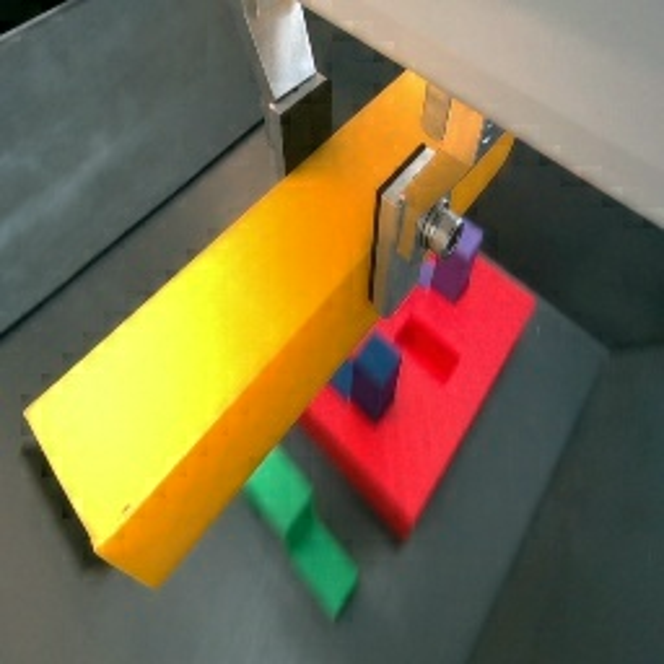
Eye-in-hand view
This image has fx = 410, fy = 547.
Prompt: Is point (483, 278) or point (175, 429) the nearer one?
Response: point (175, 429)

Prompt: Can you tell how far point (73, 53) is from the camera, in centimeters?
Response: about 50.5 centimetres

Prompt: Range to point (618, 372), in centimeters?
Response: about 43.2 centimetres

Prompt: distance from point (426, 608) to point (245, 128), in centimeters?
Response: about 54.4 centimetres

Prompt: Report the depth value at point (426, 608). [centimeters]
Response: about 35.7 centimetres

Prompt: Distance between point (483, 278) and point (618, 372) please
[centimeters]
Response: about 16.2 centimetres

Prompt: Compare the depth of point (245, 128) and point (330, 234). Which is farther?
Response: point (245, 128)

